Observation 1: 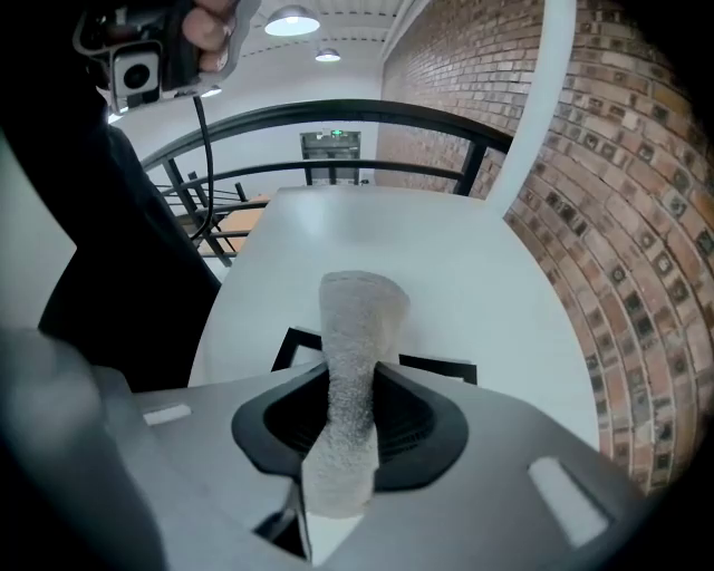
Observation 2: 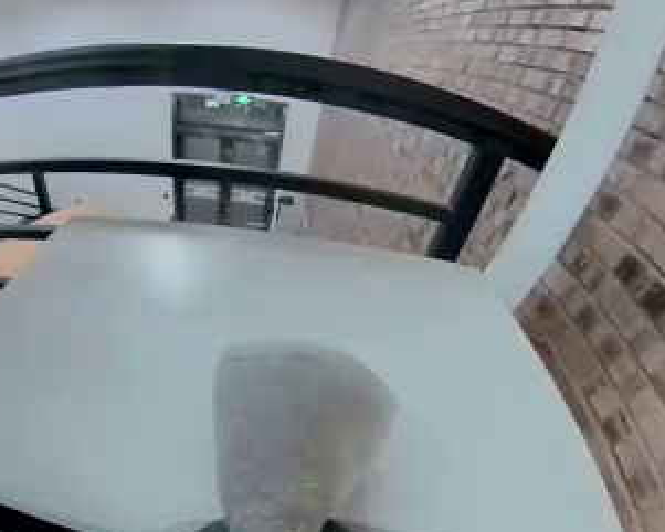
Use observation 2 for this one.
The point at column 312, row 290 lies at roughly 13.6 inches from the camera.
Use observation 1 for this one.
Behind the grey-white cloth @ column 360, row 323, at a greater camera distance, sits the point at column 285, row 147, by 130.1 inches.
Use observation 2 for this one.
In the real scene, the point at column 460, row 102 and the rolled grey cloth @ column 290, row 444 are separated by 27.2 inches, point to point.
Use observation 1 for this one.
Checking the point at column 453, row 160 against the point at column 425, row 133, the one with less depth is the point at column 453, row 160.
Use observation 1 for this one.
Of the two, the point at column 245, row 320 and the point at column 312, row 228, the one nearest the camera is the point at column 245, row 320.
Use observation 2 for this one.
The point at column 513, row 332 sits 15.0 inches from the camera.
